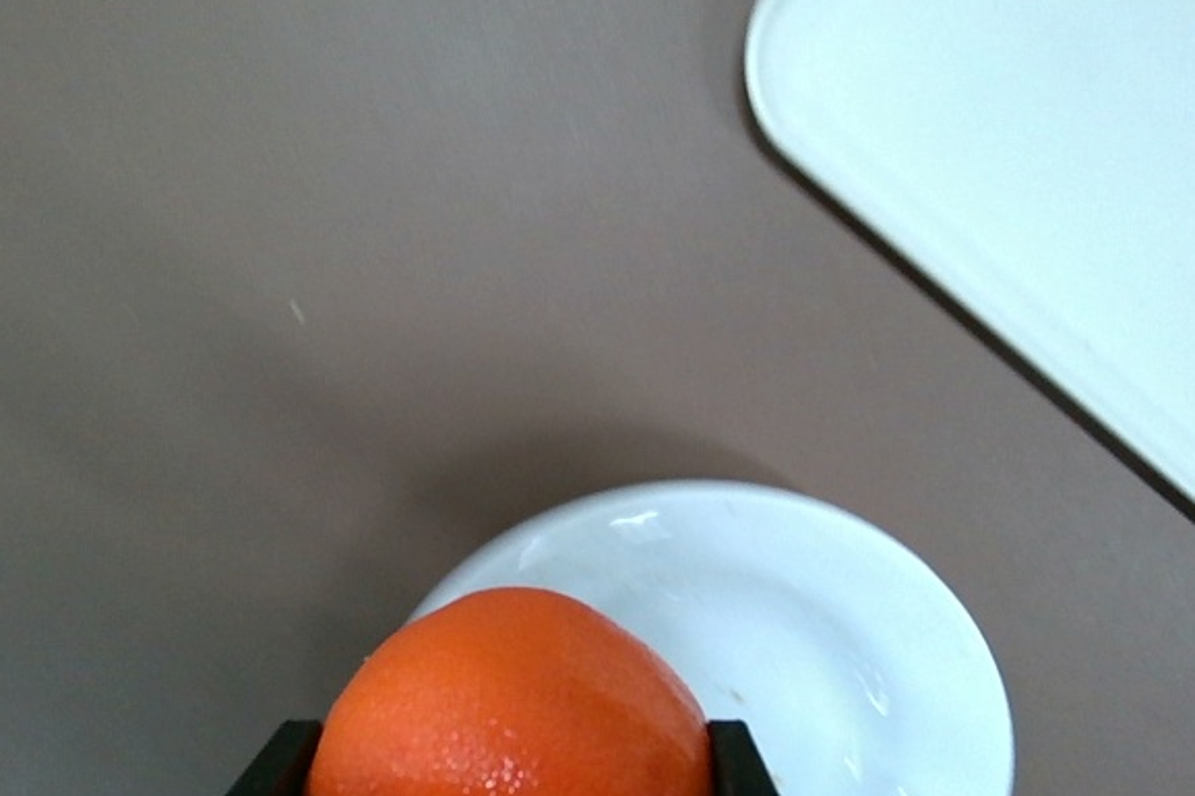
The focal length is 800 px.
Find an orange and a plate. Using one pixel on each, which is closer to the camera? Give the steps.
Orange: at (507, 759), depth ≈ 12.1 cm
Plate: at (828, 648), depth ≈ 27.9 cm
Comparison: 12.1 < 27.9
Closer: orange
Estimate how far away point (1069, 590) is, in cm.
29.9
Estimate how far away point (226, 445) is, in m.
0.274
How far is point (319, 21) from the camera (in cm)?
24.3
